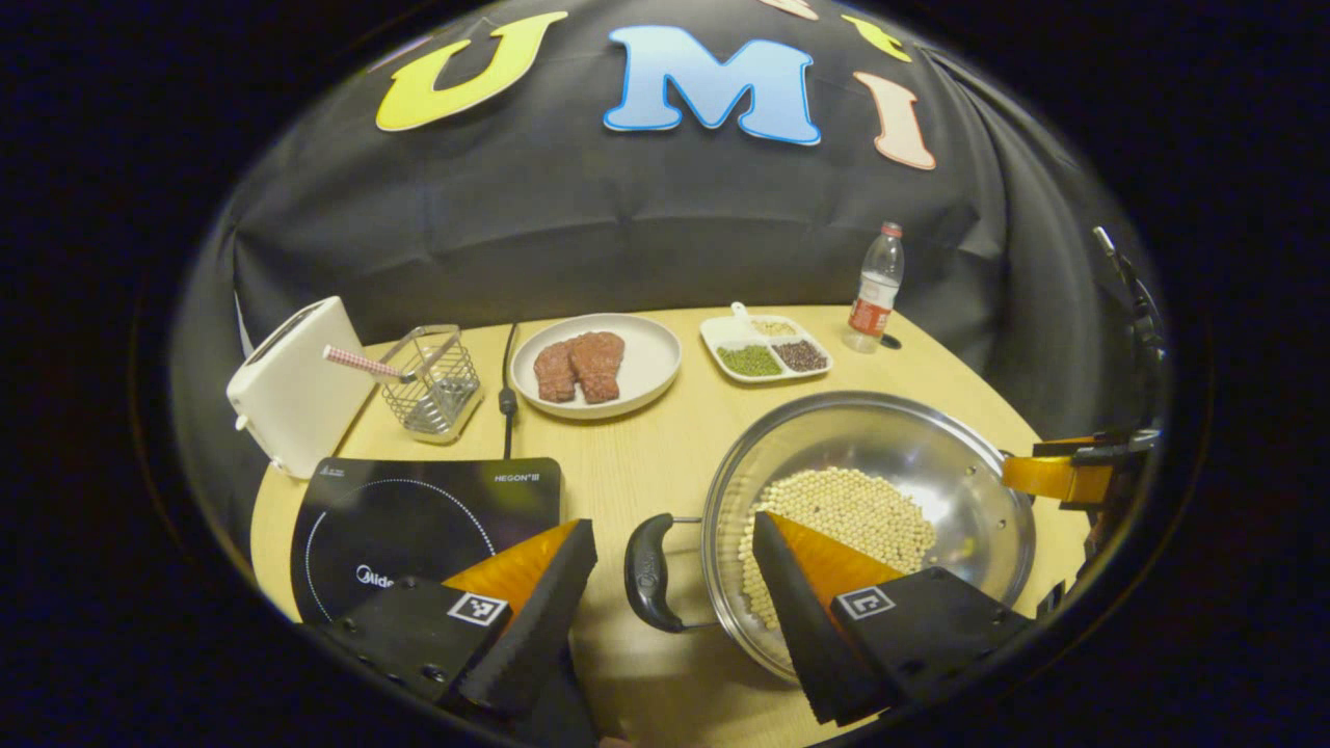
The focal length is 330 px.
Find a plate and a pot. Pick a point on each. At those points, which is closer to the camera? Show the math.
Plate: pixel (653, 351), depth ≈ 45.2 cm
Pot: pixel (870, 432), depth ≈ 25.7 cm
Comparison: 25.7 < 45.2
Answer: pot
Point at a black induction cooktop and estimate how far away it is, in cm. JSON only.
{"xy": [399, 517], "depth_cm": 17.0}
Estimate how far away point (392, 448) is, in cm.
29.6
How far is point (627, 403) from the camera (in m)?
0.335
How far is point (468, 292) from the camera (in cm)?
48.6
